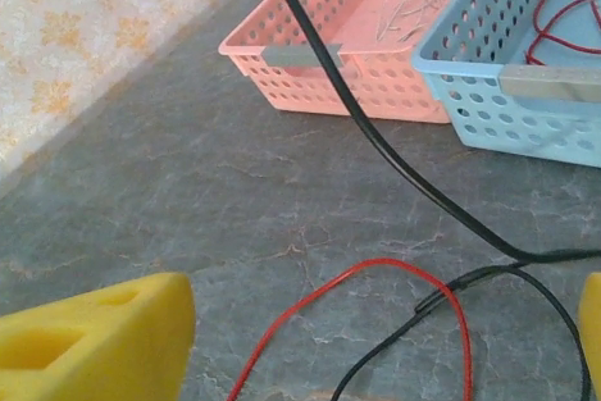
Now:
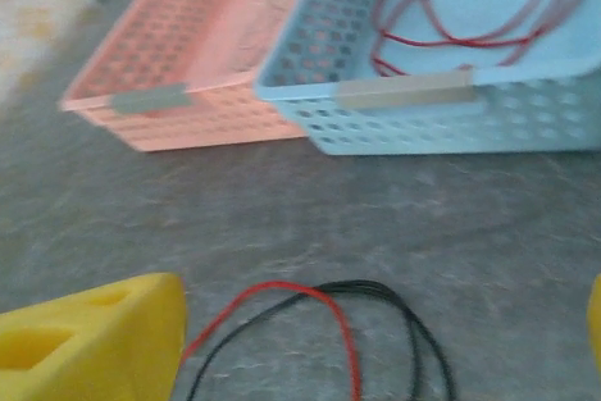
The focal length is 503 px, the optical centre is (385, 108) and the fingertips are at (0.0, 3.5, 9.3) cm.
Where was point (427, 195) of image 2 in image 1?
[574, 209]
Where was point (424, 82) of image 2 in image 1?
out of view
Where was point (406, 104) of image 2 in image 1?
[578, 100]
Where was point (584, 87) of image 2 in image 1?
out of view
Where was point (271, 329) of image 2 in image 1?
[380, 308]
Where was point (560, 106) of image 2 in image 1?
out of view
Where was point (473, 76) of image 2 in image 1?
out of view
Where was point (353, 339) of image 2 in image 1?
[470, 340]
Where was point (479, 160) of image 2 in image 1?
out of view
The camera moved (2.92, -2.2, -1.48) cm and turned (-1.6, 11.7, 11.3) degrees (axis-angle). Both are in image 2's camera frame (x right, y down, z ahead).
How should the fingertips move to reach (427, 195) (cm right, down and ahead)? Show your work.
In image 1: (574, 209)
Lens distortion: small
With the camera's turn undone = (574, 209) rotated by (1.6, -11.7, -11.3) degrees = (477, 162)
Disparity in x = 477 - 427 = 50 px
Pixels from centre = 477 - 385 = 92 px
Depth = (focal length × move right - pixels from centre × move ahead) / disparity = (503 × 2.92 - 92 × (-1.48)) / 50 = (1468.76 - (-136.16)) / 50 = 1604.92 / 50 = 32.1 cm
Right of the camera = (x - centre x) × depth / focal length = (427 - 385) × 32.1 / 503 = 2.7 cm
Down from the camera = (y - centre y) × depth / focal length = (195 - 108) × 32.1 / 503 = 5.6 cm
Offset = (right, down, depth) - fingertips = (2.7, 5.6, 32.1) - (0.0, 3.5, 9.3) = (2.7, 2.1, 22.8) cm
Between the fingers? no
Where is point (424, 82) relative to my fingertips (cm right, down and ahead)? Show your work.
In image 1: out of view, so can't triangulate
Depth ≈ 25.6 cm
Right of the camera = (x - centre x) × depth / focal length = (424 - 385) × 25.6 / 503 = 2.0 cm
Down from the camera = (y - centre y) × depth / focal length = (82 - 108) × 25.6 / 503 = -1.3 cm
Offset = (right, down, depth) - fingertips = (2.0, -1.3, 25.6) - (0.0, 3.5, 9.3) = (2.0, -4.8, 16.3) cm
Between the fingers? no
